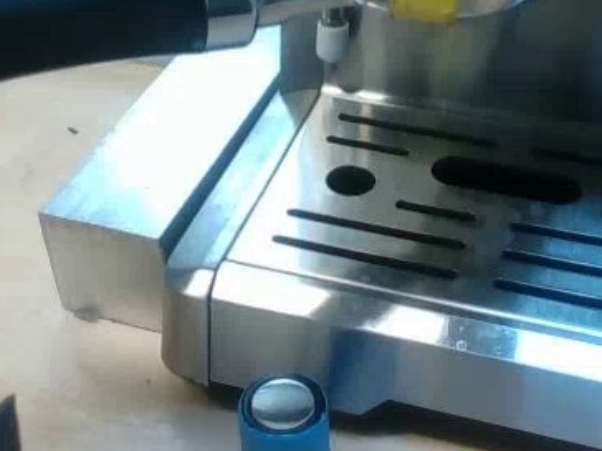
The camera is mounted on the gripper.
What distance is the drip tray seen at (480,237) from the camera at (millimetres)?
about 353 millimetres
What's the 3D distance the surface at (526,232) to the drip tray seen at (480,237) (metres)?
about 0.018 metres
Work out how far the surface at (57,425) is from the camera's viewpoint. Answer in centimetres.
about 37.0 centimetres
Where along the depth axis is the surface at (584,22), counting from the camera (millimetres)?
about 376 millimetres
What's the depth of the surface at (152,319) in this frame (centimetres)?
about 39.8 centimetres
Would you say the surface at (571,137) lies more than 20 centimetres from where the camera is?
yes
